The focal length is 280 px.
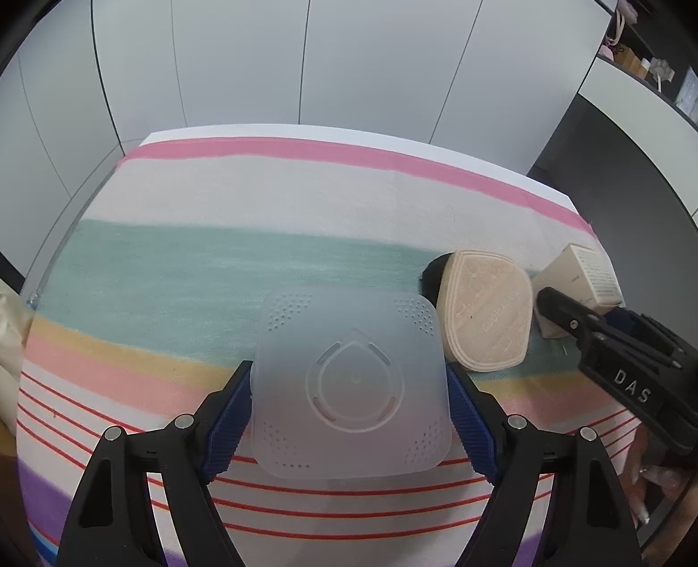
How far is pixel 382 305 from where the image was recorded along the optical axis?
11.7cm

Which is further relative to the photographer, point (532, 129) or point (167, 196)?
point (532, 129)

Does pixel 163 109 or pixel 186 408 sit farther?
pixel 163 109

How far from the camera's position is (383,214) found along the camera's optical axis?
0.184 meters

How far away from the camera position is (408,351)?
0.353 feet

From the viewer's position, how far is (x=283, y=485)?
94 millimetres

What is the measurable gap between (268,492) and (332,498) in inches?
1.10

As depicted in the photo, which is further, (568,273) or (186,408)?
(568,273)

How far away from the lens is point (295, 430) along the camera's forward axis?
89mm

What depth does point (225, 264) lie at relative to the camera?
0.146m

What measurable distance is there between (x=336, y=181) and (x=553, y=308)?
0.170m

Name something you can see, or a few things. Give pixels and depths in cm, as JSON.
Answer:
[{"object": "frosted translucent square plastic lid", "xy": [350, 385], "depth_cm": 9.8}, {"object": "striped worktop", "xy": [260, 259], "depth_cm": 15.1}]

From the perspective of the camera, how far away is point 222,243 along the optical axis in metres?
0.153

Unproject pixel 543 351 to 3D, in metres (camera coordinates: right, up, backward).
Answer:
(0.131, -0.044, -0.147)

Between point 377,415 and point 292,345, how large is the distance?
0.042m

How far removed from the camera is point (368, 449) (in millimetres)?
89

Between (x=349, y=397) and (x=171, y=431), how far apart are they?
0.064m

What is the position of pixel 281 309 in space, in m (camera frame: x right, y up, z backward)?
(-0.028, -0.010, -0.110)
